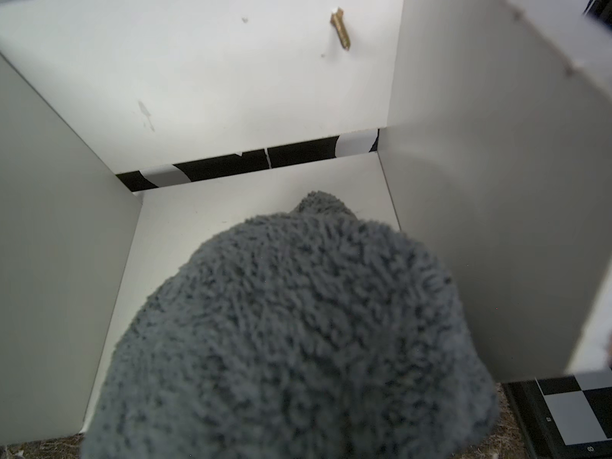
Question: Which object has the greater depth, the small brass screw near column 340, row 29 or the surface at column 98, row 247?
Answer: The surface at column 98, row 247

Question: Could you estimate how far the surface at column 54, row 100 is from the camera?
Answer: 13.3 cm

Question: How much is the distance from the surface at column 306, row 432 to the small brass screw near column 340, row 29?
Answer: 13.8 cm

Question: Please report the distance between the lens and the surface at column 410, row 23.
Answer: 10.8 cm

